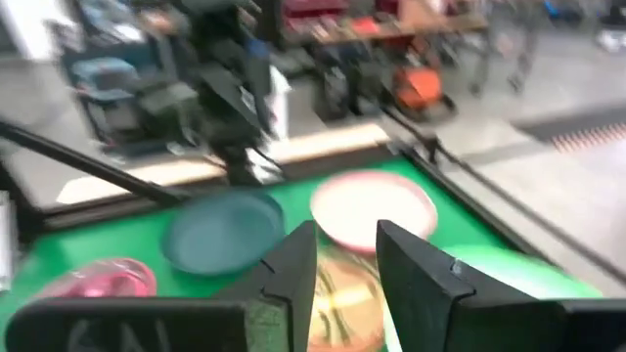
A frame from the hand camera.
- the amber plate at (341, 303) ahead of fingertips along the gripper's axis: 0.224 m
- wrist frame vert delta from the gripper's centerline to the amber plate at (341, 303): 0.231 m down
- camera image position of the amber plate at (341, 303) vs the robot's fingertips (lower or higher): lower
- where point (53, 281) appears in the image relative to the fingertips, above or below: below
